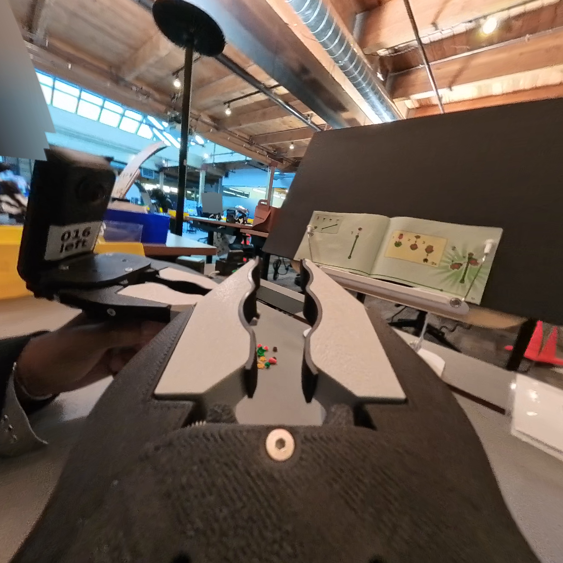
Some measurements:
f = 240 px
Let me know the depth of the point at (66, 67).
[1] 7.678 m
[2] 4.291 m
2
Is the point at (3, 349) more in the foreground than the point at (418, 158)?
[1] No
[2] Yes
2
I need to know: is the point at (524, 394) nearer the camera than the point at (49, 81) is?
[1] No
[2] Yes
2
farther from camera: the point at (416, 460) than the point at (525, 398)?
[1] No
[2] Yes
1
